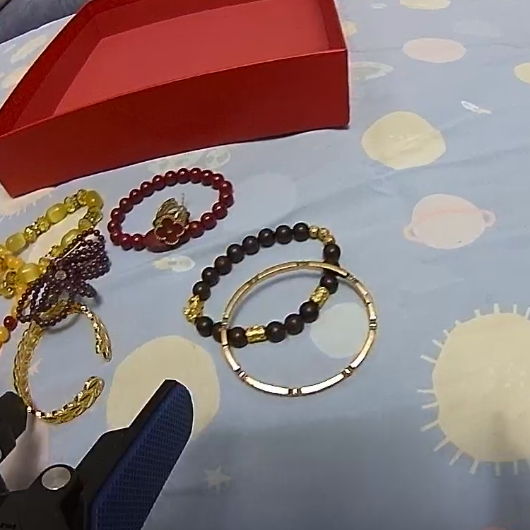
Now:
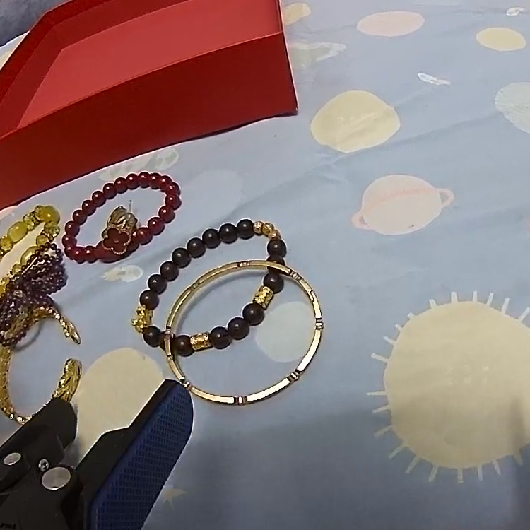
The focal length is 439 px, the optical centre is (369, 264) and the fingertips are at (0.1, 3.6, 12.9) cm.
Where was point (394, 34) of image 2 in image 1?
[438, 61]
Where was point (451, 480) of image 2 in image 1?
[489, 472]
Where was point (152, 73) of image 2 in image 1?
[209, 75]
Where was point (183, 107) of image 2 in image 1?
[235, 110]
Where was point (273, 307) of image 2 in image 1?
[328, 307]
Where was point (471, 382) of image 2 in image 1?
[510, 385]
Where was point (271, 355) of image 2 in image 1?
[326, 351]
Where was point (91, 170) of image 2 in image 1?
[138, 161]
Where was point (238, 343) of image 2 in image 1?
[293, 338]
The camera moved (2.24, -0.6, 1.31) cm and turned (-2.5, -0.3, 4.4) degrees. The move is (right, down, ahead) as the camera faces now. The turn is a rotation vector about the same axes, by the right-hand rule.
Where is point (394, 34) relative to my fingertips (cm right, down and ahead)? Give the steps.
Same point in image 1: (438, 61)
Lens distortion: too large to triangulate
Depth ≈ 27.2 cm
Right of the camera ≈ 1.7 cm
Down from the camera ≈ -15.7 cm
Offset = (right, down, depth) - fingertips = (1.7, -15.7, 27.2) - (0.1, 3.6, 12.9) = (1.6, -19.3, 14.3) cm
Between the fingers? no
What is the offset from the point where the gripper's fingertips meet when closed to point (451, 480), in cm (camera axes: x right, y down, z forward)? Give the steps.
Same point in image 1: (489, 472)
Lens distortion: too large to triangulate
Depth ≈ 12.9 cm
Right of the camera ≈ 2.7 cm
Down from the camera ≈ 7.0 cm
Offset = (right, down, depth) - fingertips = (2.7, 7.0, 12.9) - (0.1, 3.6, 12.9) = (2.6, 3.4, 0.0) cm
Between the fingers? no
